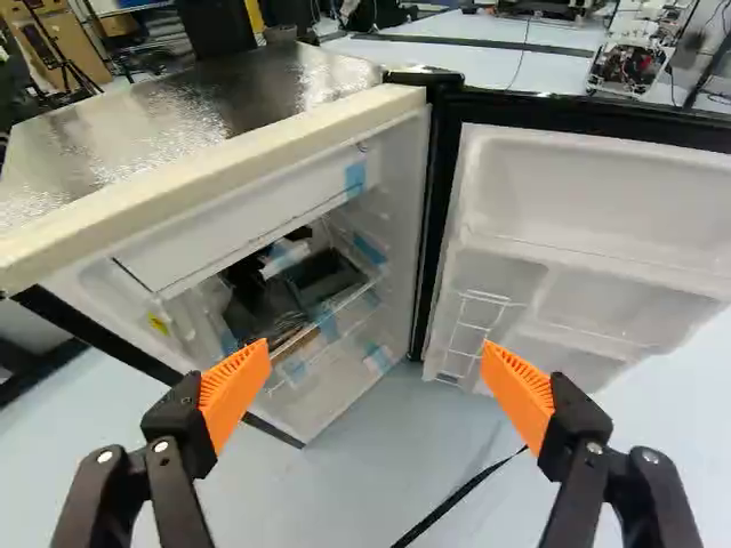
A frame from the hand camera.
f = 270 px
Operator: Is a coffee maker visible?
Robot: no
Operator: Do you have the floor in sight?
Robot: yes
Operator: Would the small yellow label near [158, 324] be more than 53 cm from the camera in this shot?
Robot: no
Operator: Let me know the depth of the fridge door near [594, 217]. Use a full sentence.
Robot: The distance between the lens and the fridge door near [594, 217] is 36.7 cm.
